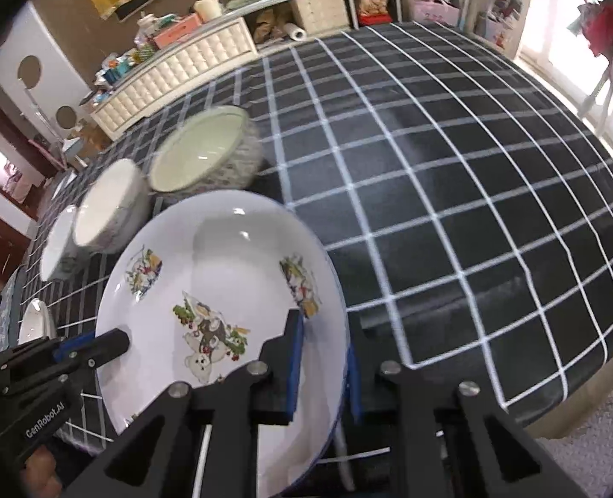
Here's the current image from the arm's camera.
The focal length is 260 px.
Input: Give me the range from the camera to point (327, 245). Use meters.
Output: 0.201 meters.
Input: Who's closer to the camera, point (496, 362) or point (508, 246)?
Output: Point (496, 362).
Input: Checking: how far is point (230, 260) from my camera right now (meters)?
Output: 0.162 meters.
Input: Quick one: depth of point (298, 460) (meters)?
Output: 0.082 meters.
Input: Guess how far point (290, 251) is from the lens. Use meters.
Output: 0.138 meters.
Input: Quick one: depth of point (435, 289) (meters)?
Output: 0.164 meters.
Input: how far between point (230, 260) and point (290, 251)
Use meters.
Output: 0.047 meters.
